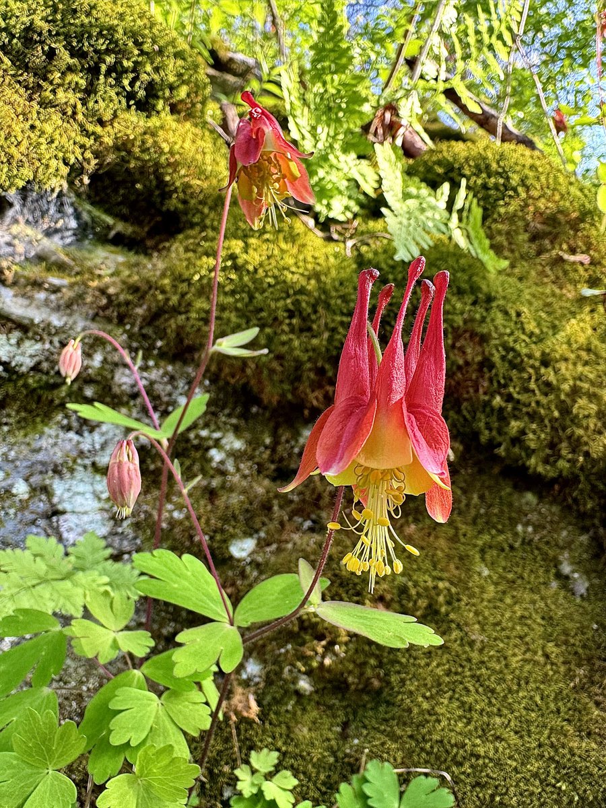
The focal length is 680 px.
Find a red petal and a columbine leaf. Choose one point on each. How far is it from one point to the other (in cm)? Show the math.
Red petal: at (396, 348), depth ≈ 7.8 cm
Columbine leaf: at (377, 625), depth ≈ 8.9 cm
Difference in the image plane ≈ 3.5 cm
Depth difference = 8.9 - 7.8 = 1.1 cm
Total distance = sqrt(difference in the image plane^2 + depth difference^2) = sqrt(3.5^2 + 1.1^2) = 3.7 cm
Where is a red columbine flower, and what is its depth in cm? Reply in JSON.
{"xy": [387, 425], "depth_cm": 7.7}
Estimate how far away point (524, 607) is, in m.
0.13
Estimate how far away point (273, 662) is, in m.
0.12
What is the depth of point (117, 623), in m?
0.10
